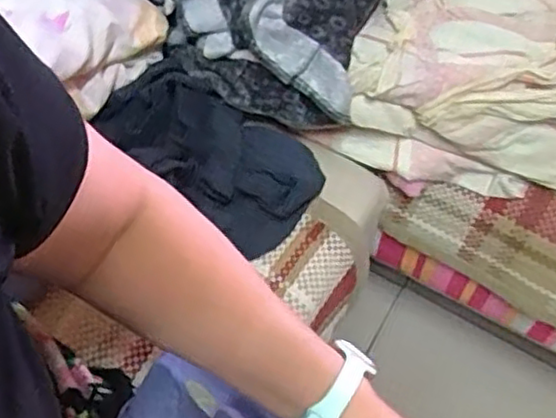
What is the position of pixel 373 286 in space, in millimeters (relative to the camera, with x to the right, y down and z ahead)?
(157, 125, 1131)

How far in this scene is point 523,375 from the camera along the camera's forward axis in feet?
3.519

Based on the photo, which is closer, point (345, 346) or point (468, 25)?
point (345, 346)

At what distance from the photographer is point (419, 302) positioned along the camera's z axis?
1109 mm

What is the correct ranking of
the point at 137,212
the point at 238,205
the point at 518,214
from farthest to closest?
the point at 518,214 → the point at 238,205 → the point at 137,212

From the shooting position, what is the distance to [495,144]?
0.710 metres

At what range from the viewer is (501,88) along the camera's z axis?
0.677 meters

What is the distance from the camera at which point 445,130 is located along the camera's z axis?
2.291ft

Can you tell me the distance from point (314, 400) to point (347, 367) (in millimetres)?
32

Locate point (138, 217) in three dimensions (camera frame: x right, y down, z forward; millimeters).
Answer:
(-87, 5, 414)

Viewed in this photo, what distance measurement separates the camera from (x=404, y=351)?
114.1 cm

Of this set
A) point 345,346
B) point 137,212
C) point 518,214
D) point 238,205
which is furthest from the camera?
point 518,214

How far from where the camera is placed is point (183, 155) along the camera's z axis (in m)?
0.648

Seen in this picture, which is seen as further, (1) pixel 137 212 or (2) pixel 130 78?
(2) pixel 130 78

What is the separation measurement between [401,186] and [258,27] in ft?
0.795

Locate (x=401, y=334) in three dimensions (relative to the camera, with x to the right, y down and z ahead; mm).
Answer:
(202, 204, 1137)

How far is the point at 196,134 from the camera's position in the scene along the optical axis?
2.118 feet

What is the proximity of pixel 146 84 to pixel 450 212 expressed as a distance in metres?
0.377

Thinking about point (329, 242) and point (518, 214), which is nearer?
point (329, 242)

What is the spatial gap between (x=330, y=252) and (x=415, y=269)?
24.0 cm

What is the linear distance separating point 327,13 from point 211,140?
168 mm

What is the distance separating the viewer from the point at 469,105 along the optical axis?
2.231ft

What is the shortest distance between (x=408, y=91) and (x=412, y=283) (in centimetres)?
49.2
